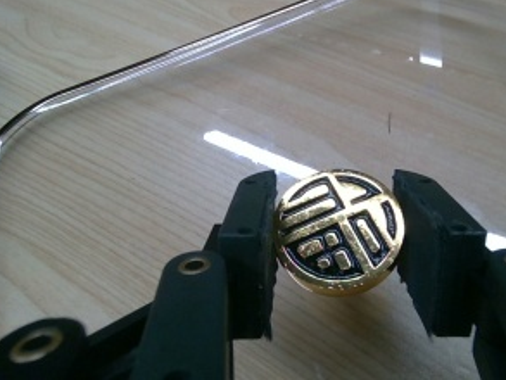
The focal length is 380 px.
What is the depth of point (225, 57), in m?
0.192
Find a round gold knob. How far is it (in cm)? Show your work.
Location: (339, 220)
Opposite edges: (339, 170), (339, 294)
Size in the image = 294 − 170 = 124 px
Physical size ≈ 3.0 cm
Distance from the camera = focal length × physical size ÷ size in the image = 380 × 3.0 ÷ 124 = 9.2 cm
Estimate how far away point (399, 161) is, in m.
0.150
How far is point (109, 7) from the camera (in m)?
0.225
